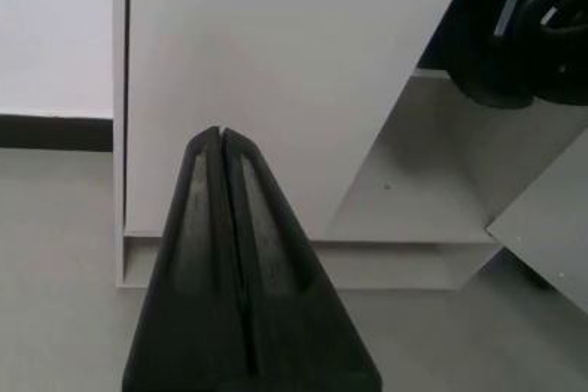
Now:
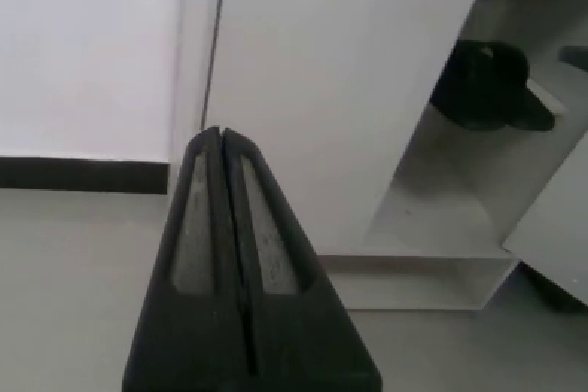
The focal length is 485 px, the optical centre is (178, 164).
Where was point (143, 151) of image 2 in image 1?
[86, 107]
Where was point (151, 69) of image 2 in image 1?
[89, 13]
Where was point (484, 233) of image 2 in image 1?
[469, 215]
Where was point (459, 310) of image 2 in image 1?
[434, 293]
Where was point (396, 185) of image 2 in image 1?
[373, 159]
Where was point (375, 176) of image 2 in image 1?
[338, 159]
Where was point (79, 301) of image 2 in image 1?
[9, 279]
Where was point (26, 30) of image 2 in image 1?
out of view
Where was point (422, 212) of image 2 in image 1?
[400, 188]
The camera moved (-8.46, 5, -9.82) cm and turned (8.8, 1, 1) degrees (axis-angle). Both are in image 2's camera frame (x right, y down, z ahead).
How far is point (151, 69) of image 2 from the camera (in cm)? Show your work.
Match in image 1: (89, 13)
Lens distortion: small
Corrected for the turn = (89, 13) rotated by (-8.8, -1, -1) degrees = (82, 93)
Parallax in x = 82 - 151 = -69 px
Pixels from centre = 82 - 178 = -96 px
Depth = (focal length * move right - pixels from centre * move ahead) / parallax = (485 * (-8.46) - (-96) * (-9.82)) / (-69) = (-4103.1 - 942.72) / (-69) = -5045.82 / (-69) = 73.1 cm
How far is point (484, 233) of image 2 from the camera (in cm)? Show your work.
Match in image 1: (469, 215)
Lens distortion: small
Corrected for the turn = (469, 215) rotated by (-8.8, -1, -1) degrees = (467, 286)
Parallax in y = 286 - 233 = 53 px
Pixels from centre = 286 - 164 = 122 px
Depth = (focal length * move down - pixels from centre * move ahead) / parallax = (485 * 5 - 122 * (-9.82)) / 53 = (2425 - (-1198.04)) / 53 = 3623.04 / 53 = 68.4 cm
